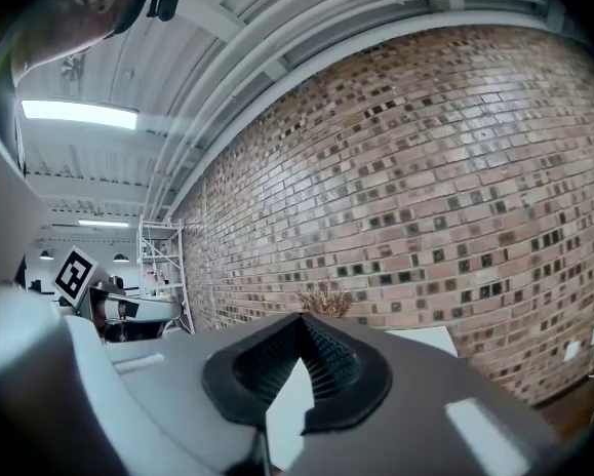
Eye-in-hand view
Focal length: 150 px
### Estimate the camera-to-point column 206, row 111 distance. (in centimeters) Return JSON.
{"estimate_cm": 106.0}

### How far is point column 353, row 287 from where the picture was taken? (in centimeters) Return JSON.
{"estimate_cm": 65.3}

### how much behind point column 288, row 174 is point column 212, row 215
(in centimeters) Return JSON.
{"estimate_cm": 55.9}

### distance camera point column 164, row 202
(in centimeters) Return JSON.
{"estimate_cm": 268.8}

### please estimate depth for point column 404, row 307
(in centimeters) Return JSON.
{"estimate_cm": 52.0}

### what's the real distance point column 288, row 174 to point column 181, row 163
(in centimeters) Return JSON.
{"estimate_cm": 172.1}

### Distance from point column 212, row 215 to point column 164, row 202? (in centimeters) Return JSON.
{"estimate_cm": 237.1}

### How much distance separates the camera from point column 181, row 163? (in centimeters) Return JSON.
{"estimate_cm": 163.1}

